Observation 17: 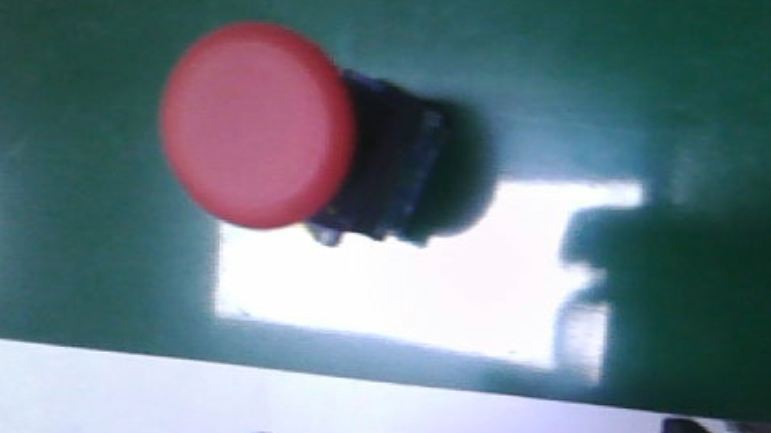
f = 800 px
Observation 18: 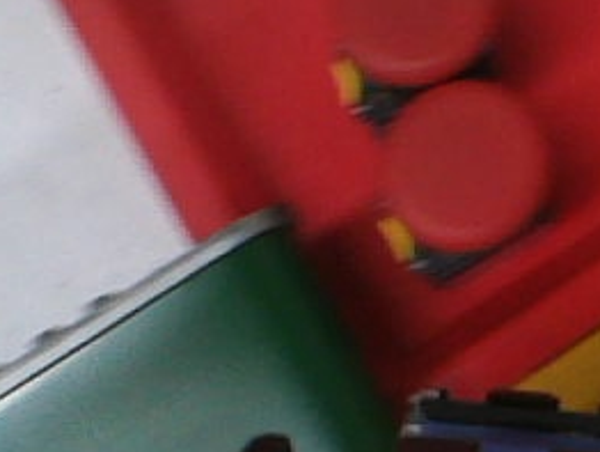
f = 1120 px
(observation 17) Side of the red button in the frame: left.
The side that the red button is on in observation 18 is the right.
